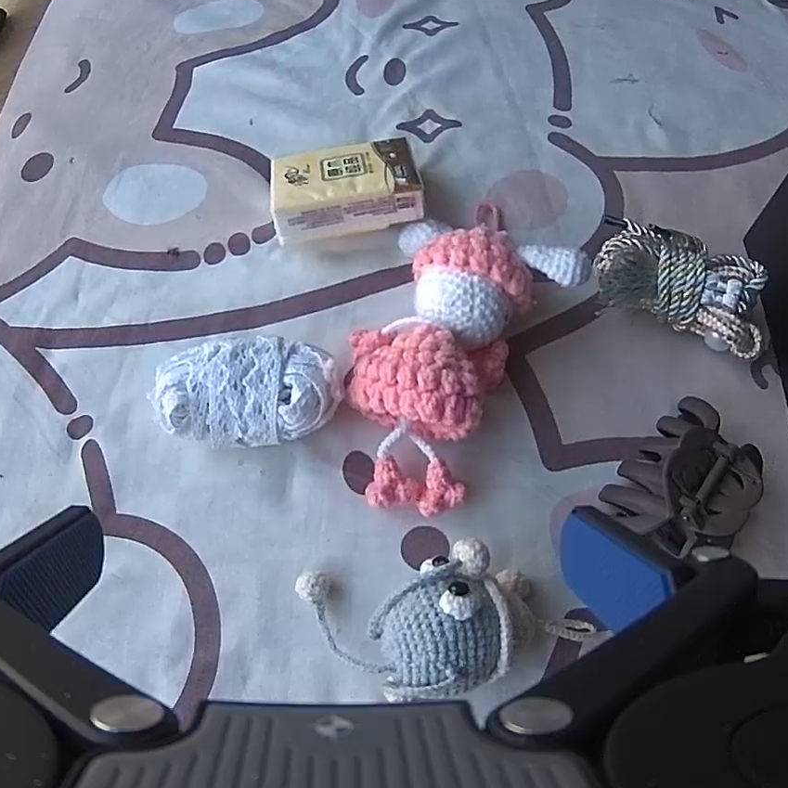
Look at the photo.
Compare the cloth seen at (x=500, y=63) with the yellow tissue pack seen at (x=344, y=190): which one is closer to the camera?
The yellow tissue pack

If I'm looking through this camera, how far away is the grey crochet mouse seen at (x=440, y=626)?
235 millimetres

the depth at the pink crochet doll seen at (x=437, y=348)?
287 millimetres

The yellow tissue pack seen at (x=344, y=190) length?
75 millimetres

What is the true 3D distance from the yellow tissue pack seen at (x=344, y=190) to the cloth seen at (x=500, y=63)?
173 millimetres

